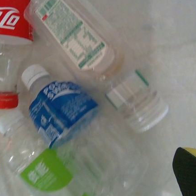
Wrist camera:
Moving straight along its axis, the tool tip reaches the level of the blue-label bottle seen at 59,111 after 0.072 m.
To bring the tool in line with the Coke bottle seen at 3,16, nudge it left.
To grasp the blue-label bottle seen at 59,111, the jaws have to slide left.
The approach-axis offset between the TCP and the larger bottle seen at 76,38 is 0.093 m.
